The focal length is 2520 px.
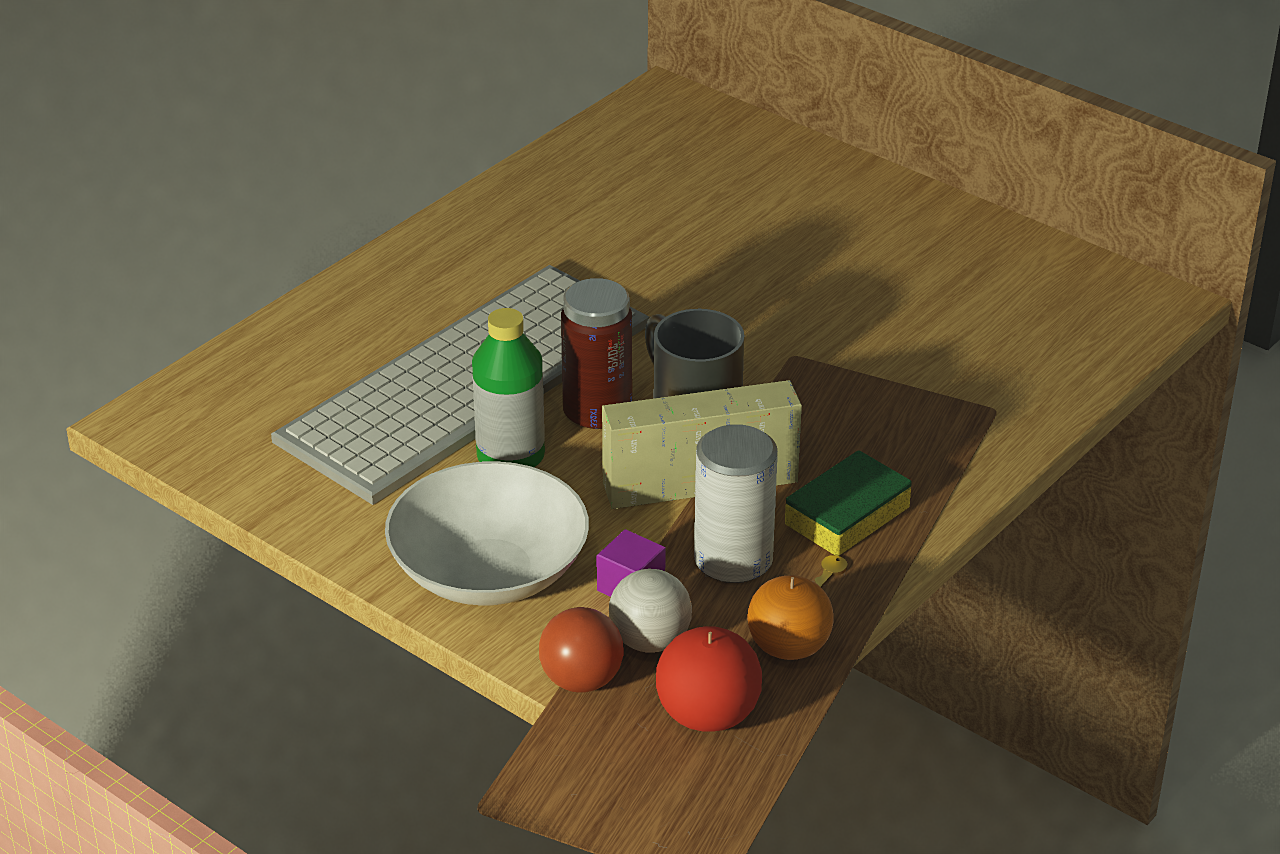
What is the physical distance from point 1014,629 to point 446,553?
0.94 m

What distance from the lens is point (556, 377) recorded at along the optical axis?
2.30 m

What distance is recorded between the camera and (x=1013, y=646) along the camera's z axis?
9.361 feet

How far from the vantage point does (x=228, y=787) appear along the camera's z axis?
2.90 meters

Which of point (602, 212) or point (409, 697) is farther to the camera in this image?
point (409, 697)

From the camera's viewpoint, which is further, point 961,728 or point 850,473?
point 961,728

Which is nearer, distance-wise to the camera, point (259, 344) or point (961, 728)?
point (259, 344)

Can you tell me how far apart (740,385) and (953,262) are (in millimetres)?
342

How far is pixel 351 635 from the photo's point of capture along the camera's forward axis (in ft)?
10.18

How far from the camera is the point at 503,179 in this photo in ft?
8.48

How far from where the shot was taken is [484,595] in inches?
79.27

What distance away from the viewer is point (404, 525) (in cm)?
210.1

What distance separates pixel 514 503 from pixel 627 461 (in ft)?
0.34

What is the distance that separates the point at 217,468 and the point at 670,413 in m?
0.41

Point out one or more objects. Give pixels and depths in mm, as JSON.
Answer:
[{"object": "jar", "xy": [595, 349], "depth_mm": 2195}, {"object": "bowl", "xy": [487, 531], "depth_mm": 2136}]

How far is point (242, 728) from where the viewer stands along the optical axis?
2974 mm

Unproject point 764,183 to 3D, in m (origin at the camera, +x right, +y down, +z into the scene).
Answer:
(0.128, -0.250, 2.580)

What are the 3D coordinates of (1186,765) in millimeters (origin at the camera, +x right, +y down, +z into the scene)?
(636, 394, 2928)
